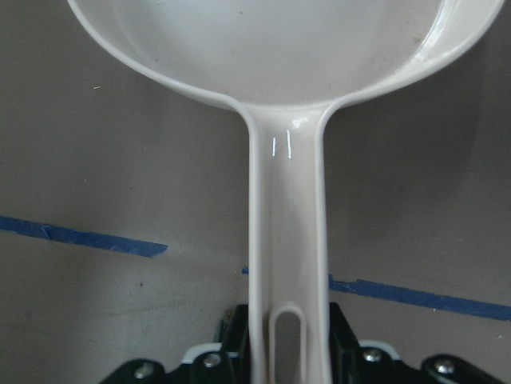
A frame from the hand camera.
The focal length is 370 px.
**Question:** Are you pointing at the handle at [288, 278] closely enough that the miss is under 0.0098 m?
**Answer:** No

